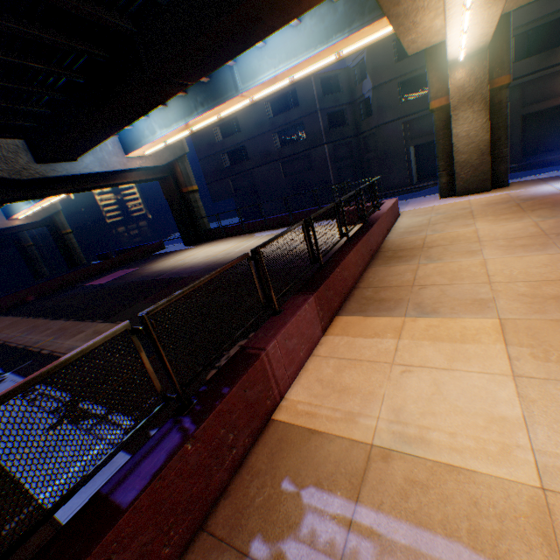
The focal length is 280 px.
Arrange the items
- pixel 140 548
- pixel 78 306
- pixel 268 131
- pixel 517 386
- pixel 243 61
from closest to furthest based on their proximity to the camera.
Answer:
pixel 140 548 < pixel 517 386 < pixel 243 61 < pixel 78 306 < pixel 268 131

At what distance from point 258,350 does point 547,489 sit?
3295 mm

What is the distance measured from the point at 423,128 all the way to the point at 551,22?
343 inches

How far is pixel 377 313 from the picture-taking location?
240 inches

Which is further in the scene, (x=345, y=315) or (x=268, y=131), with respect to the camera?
(x=268, y=131)

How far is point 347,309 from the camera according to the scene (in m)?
6.64

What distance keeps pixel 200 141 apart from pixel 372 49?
20969 mm

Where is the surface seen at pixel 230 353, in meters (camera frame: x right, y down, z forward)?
(-1.09, 1.62, 6.20)

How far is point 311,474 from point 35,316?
18.3m

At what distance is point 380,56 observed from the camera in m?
23.0

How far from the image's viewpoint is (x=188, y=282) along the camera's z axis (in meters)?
13.3

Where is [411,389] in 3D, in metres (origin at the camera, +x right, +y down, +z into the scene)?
(1.86, 1.55, 3.95)

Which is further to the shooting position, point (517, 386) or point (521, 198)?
point (521, 198)

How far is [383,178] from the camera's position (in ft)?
87.9

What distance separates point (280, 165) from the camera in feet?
102

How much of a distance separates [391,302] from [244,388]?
4.15m

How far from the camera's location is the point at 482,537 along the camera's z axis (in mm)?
2336

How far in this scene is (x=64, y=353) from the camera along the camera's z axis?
29.3 feet

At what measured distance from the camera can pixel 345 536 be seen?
259 cm

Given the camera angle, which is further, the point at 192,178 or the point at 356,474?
the point at 192,178

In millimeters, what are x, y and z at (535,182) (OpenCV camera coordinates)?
(12305, -4707, 13508)

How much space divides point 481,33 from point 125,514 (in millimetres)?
15858

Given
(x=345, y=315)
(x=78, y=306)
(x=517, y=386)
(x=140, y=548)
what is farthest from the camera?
(x=78, y=306)
